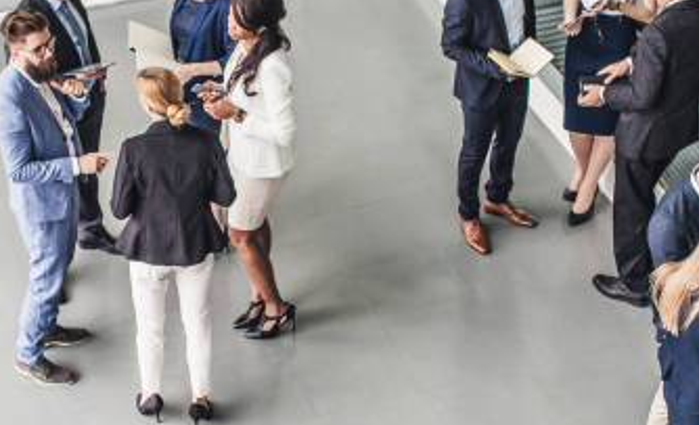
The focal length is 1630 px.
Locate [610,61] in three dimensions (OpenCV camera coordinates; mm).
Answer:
(1326, -766, 8378)

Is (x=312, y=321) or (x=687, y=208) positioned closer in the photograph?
(x=687, y=208)

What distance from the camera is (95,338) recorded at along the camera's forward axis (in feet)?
25.7

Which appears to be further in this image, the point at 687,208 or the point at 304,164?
the point at 304,164

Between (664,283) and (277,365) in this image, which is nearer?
(664,283)

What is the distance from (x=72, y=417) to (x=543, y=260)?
2.55 m

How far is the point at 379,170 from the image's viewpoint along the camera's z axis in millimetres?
9022

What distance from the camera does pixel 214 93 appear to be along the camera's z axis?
7168 millimetres

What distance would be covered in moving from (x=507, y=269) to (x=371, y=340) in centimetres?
90

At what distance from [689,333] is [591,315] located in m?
1.98

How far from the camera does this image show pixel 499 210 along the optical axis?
859cm

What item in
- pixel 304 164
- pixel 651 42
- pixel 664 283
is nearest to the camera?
pixel 664 283

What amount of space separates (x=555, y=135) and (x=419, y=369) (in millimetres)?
2189

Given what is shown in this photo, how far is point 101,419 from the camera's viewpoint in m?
7.35

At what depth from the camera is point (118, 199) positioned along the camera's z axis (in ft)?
21.9

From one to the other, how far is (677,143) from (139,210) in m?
2.58

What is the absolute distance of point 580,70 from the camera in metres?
8.46

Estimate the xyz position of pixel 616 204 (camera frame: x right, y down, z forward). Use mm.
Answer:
(1284, -39, 7895)

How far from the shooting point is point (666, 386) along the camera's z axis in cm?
637

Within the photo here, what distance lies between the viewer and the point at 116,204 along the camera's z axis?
669 centimetres

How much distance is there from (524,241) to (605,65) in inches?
38.9

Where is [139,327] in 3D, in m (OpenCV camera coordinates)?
(-0.92, 0.50, 7.11)

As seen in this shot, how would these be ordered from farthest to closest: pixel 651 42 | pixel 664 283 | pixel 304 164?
pixel 304 164, pixel 651 42, pixel 664 283
